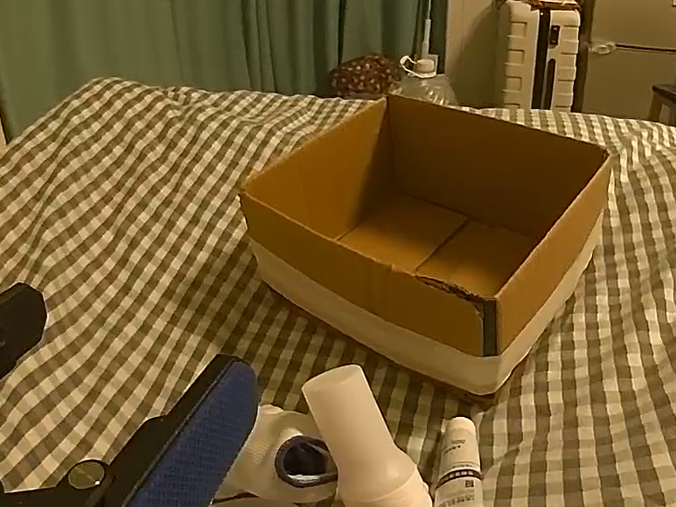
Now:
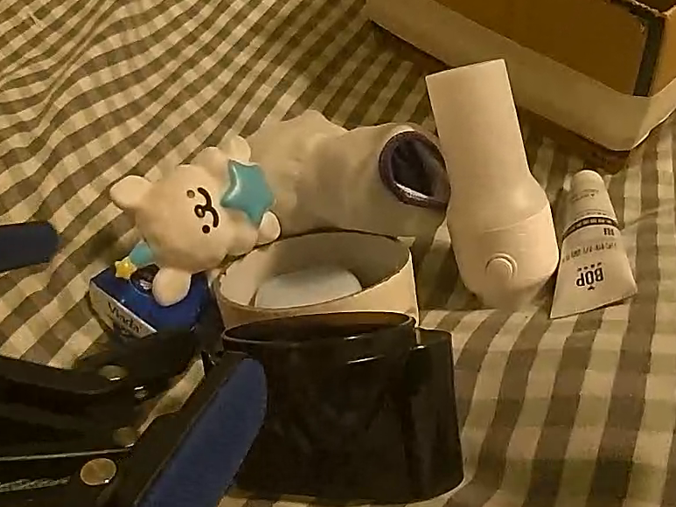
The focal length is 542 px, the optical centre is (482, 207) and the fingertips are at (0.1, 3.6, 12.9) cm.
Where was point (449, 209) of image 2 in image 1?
[339, 482]
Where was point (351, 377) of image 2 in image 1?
out of view
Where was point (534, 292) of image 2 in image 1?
out of view
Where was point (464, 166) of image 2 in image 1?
[343, 455]
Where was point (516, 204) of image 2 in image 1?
[389, 476]
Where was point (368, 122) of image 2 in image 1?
[271, 392]
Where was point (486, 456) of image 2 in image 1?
out of view
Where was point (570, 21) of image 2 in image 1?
[420, 303]
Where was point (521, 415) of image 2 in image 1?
out of view
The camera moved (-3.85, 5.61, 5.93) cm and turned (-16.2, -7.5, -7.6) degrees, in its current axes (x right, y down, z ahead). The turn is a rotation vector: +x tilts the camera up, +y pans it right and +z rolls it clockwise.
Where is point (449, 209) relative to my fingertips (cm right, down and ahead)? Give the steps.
Same point in image 1: (339, 482)
Lens distortion: too large to triangulate
Depth by eye ≈ 21.6 cm
Right of the camera = (x - centre x) × depth / focal length = (449 - 482) × 21.6 / 542 = -1.3 cm
Down from the camera = (y - centre y) × depth / focal length = (209 - 207) × 21.6 / 542 = 0.1 cm
From the fingertips = (right, down, depth) - fingertips = (-1.3, 0.1, 21.6) - (0.1, 3.6, 12.9) = (-1.4, -3.5, 8.7) cm
Between the fingers? no
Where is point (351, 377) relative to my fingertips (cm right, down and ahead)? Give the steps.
Same point in image 1: out of view, so can't triangulate
Depth by eye ≈ 12.4 cm
Right of the camera ≈ -3.2 cm
Down from the camera ≈ 4.1 cm
From the fingertips = (right, down, depth) - fingertips = (-3.2, 4.1, 12.4) - (0.1, 3.6, 12.9) = (-3.3, 0.5, -0.5) cm
Between the fingers? maybe
